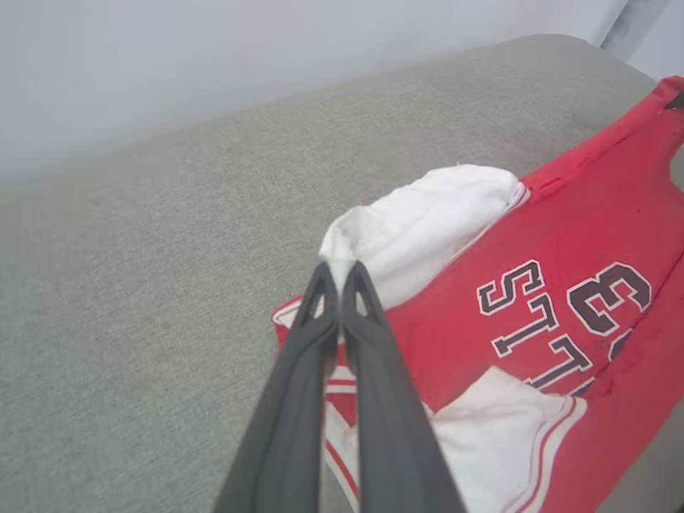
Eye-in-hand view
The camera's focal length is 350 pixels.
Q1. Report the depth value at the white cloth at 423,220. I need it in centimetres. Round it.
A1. I'd estimate 14 centimetres.

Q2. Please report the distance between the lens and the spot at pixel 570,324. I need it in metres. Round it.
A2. That's 0.27 metres.

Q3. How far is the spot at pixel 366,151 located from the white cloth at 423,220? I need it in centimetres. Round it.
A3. I'd say 24 centimetres.

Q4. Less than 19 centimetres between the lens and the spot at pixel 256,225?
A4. no

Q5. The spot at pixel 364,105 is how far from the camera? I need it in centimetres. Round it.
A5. Its depth is about 41 centimetres.

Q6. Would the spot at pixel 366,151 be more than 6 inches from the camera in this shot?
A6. yes

